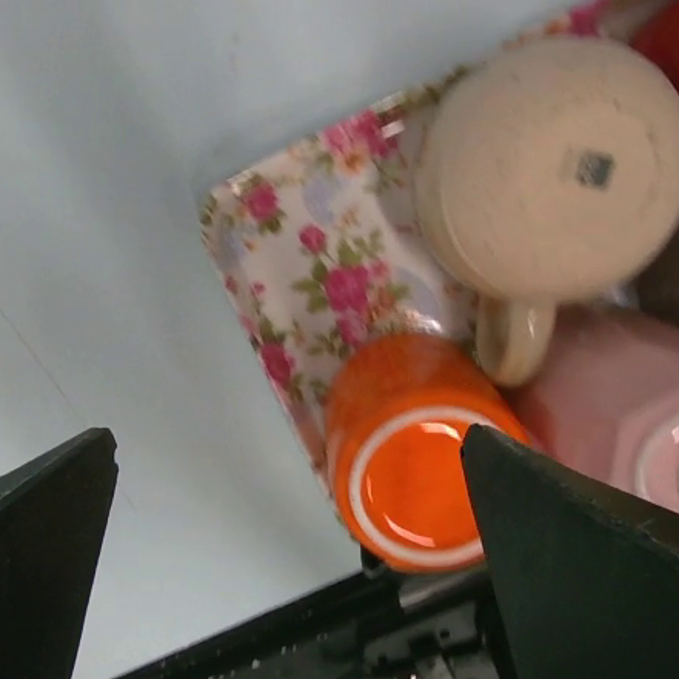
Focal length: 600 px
**Question:** Panning which way, left or right, would be sensible if you want the cream mug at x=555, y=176 centred in the shot?
**Answer:** right

**Question:** If the cream mug and the orange cup were packed into a tray keeping their left-to-right order from the photo, which end would the orange cup go in, right or left?
**Answer:** left

**Question:** If you slide a card upward over the picture from the bottom, which of the cream mug or the orange cup disappears later?
**Answer:** the cream mug

